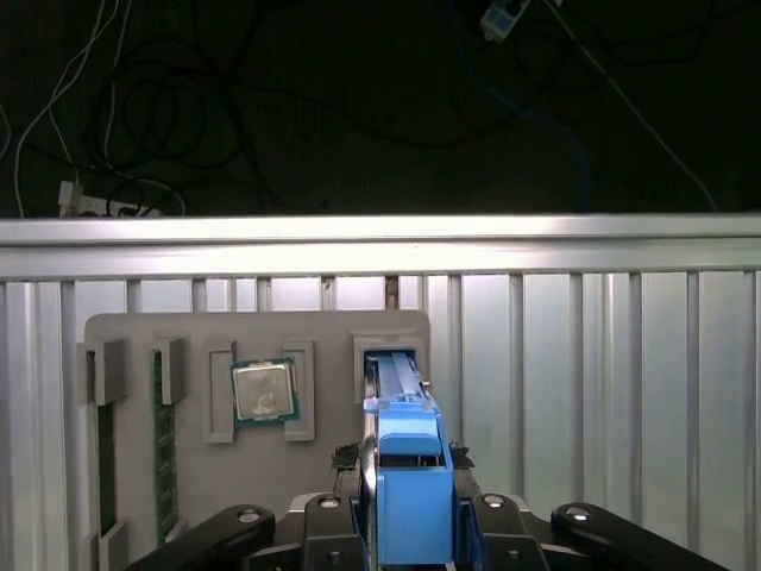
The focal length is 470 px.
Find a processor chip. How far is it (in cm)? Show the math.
Location: (263, 390)
Edges: (233, 394), (295, 387)
Size in pixels = √((295 − 233)² + (394 − 387)²) = 62 px
Physical size ≈ 3.6 cm
Depth = focal length × physical size ÷ size in pixels = 470 × 3.6 ÷ 62 = 27.3 cm
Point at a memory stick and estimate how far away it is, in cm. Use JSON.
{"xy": [162, 441], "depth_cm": 26.2}
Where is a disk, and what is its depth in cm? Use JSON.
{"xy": [410, 506], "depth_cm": 12.5}
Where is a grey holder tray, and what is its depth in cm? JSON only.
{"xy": [256, 339], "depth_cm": 27.8}
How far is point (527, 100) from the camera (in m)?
1.119
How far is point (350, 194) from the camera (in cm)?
109.8
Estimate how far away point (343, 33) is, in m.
1.082
